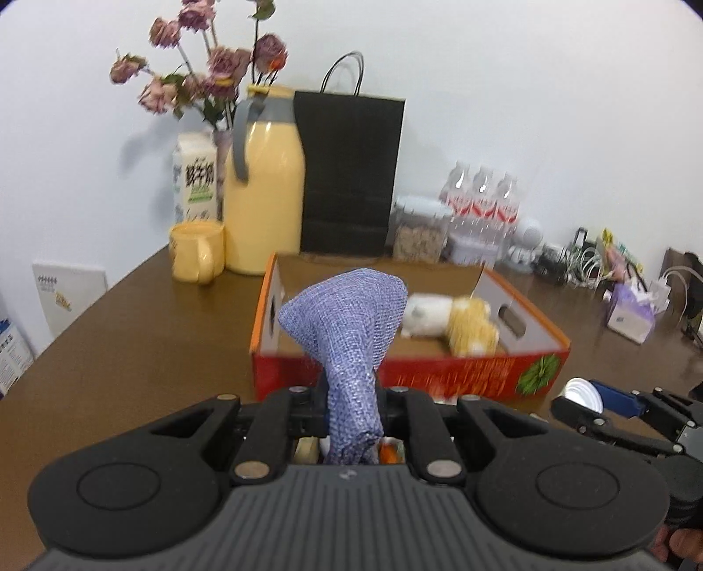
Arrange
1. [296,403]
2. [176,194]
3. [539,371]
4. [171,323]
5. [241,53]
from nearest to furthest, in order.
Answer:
[296,403], [539,371], [171,323], [241,53], [176,194]

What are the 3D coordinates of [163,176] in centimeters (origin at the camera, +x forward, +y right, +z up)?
(69.4, -47.0, 29.6)

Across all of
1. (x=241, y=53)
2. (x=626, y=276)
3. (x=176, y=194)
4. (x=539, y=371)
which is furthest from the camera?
(x=626, y=276)

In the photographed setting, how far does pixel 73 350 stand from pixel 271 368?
11.04 inches

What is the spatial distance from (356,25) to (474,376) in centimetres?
72.5

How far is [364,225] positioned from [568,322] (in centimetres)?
44.3

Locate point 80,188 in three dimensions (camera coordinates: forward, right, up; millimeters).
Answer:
(687, -795, 311)

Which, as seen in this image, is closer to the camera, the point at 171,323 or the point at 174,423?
the point at 174,423

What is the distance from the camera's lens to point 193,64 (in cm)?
56.8

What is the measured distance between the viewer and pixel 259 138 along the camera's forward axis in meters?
0.45

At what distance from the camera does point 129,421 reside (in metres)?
0.23

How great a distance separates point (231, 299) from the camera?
45.3 centimetres

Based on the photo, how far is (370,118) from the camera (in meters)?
0.55

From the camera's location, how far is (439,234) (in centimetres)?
63.0

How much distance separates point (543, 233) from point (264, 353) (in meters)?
0.81

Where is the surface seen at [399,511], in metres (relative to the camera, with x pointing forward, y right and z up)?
(0.048, 0.009, -0.038)

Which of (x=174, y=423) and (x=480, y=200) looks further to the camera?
(x=480, y=200)

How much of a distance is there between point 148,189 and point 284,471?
0.88 metres

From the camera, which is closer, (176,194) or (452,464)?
(452,464)

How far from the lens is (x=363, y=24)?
0.54 m

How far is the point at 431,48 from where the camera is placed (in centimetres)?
56.6

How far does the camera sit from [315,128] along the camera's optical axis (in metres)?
0.57

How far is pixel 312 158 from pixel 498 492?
2.072ft
